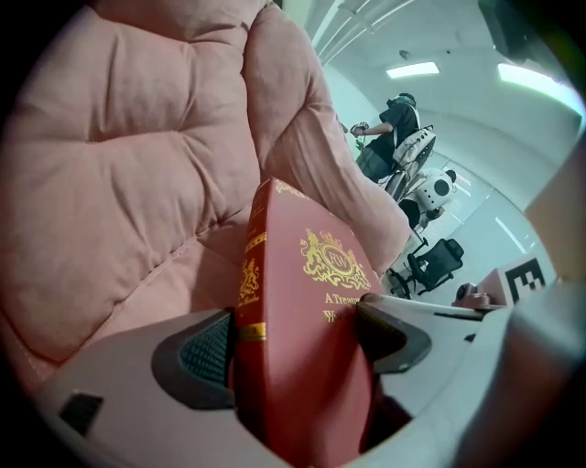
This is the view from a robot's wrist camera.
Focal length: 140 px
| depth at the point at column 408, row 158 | 74.8 cm. |
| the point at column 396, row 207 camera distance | 25.8 cm. |
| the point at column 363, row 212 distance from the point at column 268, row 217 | 20.0 cm. |
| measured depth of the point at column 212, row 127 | 13.3 cm. |
